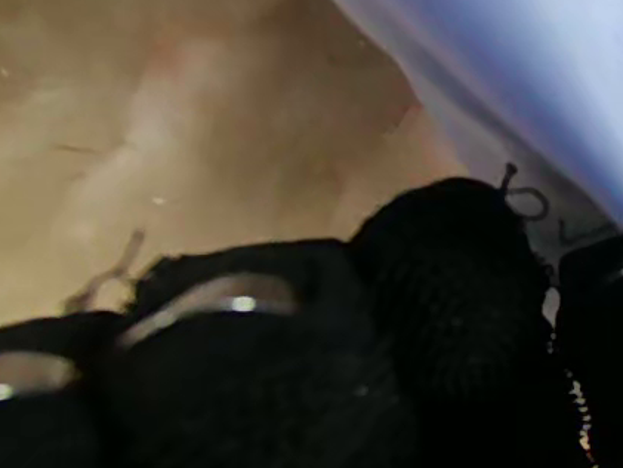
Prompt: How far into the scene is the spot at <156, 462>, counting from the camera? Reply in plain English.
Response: The distance between the lens and the spot at <156, 462> is 7.0 cm.

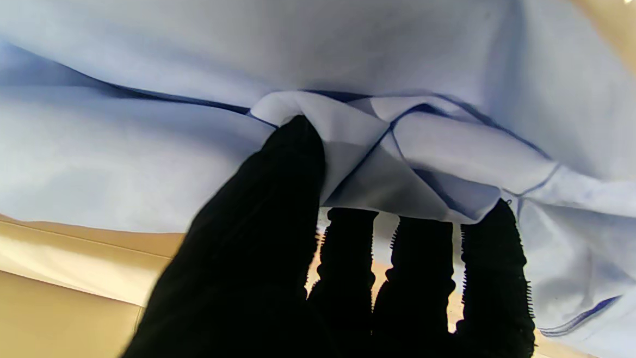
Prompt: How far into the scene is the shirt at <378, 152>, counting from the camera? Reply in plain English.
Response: The distance between the lens and the shirt at <378, 152> is 10.7 cm.

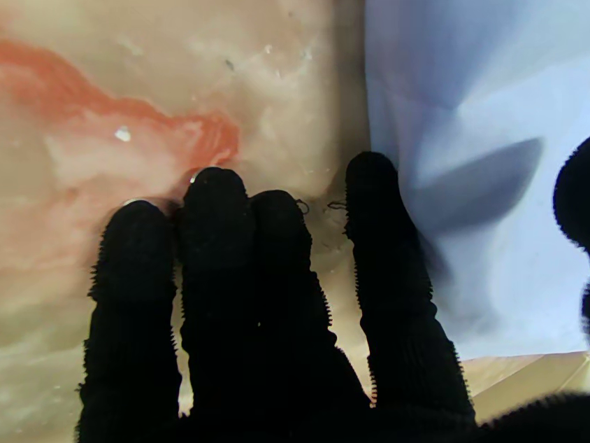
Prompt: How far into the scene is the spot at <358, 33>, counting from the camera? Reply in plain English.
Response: The distance between the lens and the spot at <358, 33> is 10.1 cm.

